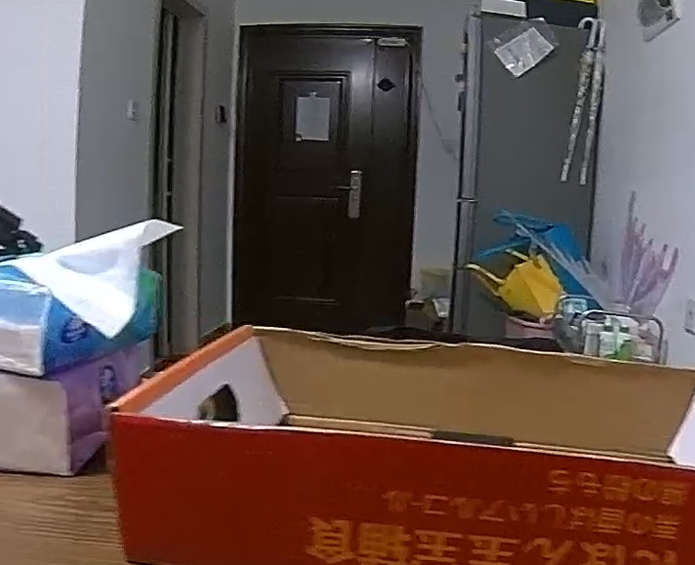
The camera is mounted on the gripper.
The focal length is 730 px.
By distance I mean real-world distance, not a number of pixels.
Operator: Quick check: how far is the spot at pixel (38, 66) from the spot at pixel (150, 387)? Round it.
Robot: Roughly 2.7 meters.
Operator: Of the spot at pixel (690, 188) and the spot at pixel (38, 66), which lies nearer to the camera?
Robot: The spot at pixel (690, 188).
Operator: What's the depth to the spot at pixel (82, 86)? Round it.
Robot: Roughly 2.7 meters.
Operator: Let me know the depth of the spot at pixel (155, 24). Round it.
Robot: Roughly 3.4 meters.
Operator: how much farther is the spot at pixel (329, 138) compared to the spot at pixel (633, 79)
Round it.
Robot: Roughly 2.3 meters.
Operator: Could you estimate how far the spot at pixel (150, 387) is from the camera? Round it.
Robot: Roughly 0.3 meters.
